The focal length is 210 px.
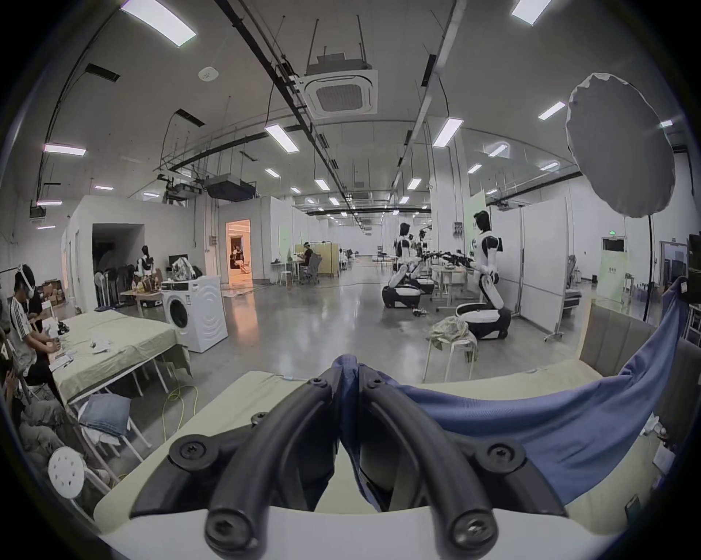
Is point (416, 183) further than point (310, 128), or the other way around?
point (416, 183)

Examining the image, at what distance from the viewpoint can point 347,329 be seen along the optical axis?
2.95 metres

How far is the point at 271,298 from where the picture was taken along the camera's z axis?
4.96m

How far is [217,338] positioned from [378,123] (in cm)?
707.2

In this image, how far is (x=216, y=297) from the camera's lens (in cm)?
222.8

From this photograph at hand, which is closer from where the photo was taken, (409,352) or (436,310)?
(409,352)

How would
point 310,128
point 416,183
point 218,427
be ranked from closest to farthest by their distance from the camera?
point 218,427 → point 310,128 → point 416,183

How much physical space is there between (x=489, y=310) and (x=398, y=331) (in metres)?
1.26

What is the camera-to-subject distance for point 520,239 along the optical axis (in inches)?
103.25

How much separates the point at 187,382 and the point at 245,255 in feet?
21.46

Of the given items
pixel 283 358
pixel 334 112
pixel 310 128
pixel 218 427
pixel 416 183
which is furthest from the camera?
pixel 416 183

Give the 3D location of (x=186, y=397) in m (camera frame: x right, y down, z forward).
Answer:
(-1.355, 0.956, 1.167)

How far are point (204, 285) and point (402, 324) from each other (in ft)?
8.98

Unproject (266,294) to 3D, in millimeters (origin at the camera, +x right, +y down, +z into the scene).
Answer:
(-2348, 358, 5454)

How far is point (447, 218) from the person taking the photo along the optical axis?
5430 millimetres

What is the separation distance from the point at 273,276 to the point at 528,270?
279.35 inches

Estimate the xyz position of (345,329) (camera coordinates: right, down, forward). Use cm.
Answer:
(-7.7, 70.6, 294.9)

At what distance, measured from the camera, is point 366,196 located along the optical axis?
8.36 metres

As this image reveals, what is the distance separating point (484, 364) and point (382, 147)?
779.6 cm

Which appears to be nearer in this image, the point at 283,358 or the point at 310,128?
the point at 283,358

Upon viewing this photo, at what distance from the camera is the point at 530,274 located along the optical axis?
2411 mm

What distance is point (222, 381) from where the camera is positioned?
1.51m

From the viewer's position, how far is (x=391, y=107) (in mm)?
4450
